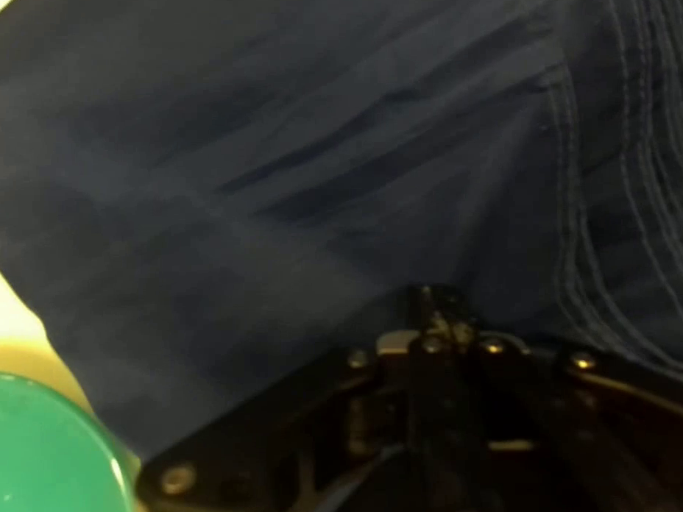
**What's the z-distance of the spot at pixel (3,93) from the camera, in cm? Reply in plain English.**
Depth: 17.5 centimetres.

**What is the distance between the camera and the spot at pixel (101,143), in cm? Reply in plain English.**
Somewhere near 17.3 centimetres.

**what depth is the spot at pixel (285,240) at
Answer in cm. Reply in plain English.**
Estimated at 17.2 centimetres.

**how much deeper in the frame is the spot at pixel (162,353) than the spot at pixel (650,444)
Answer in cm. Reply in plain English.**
That's about 7.2 centimetres.

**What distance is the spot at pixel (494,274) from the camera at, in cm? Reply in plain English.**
Close to 16.8 centimetres.

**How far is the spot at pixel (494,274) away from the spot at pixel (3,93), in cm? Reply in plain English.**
That's roughly 17.0 centimetres.

